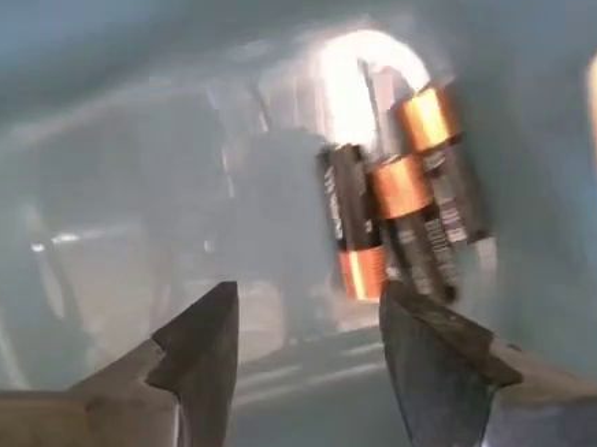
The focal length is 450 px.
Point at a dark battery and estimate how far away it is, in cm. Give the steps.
Location: (410, 209)
Edge pixels: (389, 240), (442, 224)
Size in pixels = sqrt((442 - 389)^2 + (240 - 224)^2) = 55 px
True size ≈ 1.6 cm
Distance = focal length * true size / size in pixels = 450 * 1.6 / 55 = 13.1 cm
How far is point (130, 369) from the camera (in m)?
0.07
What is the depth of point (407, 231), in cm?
13.2
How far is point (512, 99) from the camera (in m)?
0.11
